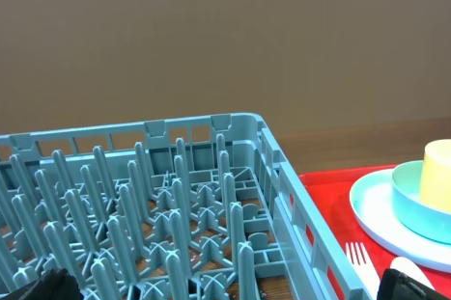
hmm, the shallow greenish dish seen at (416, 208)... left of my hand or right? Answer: right
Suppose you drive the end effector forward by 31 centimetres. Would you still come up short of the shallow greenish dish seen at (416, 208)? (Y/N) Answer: N.
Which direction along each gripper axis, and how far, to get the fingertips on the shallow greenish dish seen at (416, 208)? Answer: Right: 19.9 centimetres / down: 10.5 centimetres / forward: 20.9 centimetres.
